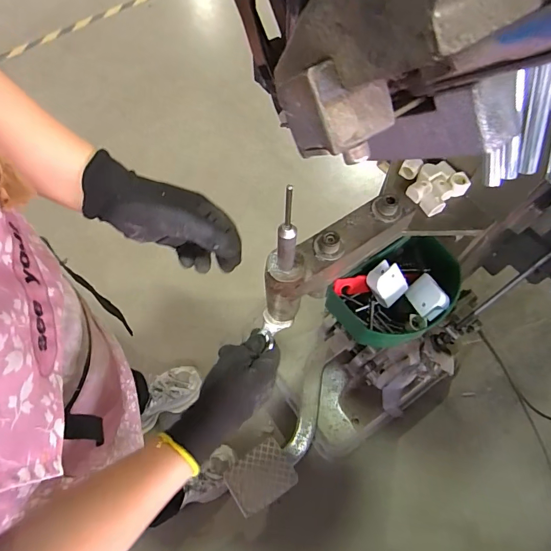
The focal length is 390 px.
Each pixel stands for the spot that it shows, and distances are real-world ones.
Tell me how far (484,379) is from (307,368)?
2.038 feet

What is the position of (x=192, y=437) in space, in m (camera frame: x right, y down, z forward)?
(-0.073, 0.144, 0.347)

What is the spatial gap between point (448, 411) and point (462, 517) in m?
0.288

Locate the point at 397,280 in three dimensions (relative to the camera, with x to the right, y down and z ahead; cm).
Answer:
(13.7, 0.6, 43.8)

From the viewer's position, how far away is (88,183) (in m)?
0.335

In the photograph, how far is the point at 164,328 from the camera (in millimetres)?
1332

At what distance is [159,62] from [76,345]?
83.86 inches

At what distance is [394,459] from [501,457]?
0.993ft

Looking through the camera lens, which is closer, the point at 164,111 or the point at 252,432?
the point at 252,432

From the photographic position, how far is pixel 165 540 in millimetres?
1054

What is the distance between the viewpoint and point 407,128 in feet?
0.367

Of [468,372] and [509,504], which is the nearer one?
[509,504]

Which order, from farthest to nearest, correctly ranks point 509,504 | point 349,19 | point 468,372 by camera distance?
point 468,372 → point 509,504 → point 349,19

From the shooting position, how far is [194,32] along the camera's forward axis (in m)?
2.094

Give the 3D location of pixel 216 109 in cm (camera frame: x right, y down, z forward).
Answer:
(-28.2, -79.3, 187.0)

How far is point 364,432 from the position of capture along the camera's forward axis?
108.5 cm

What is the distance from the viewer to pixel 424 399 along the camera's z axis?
4.073ft

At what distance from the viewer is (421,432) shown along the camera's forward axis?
1.245 m

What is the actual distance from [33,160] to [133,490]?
0.278 meters

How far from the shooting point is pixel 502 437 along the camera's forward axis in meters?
1.172

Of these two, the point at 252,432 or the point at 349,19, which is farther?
the point at 252,432

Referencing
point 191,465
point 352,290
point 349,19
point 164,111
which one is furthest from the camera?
point 164,111

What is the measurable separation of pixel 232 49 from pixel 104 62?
0.772m
